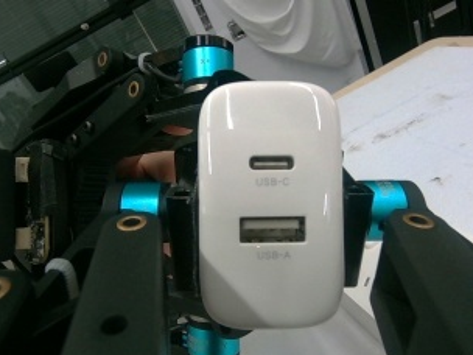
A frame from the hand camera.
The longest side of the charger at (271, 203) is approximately 5.7 cm.
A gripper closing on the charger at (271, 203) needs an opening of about 3.4 cm.
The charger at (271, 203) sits 7.8 cm from the camera.
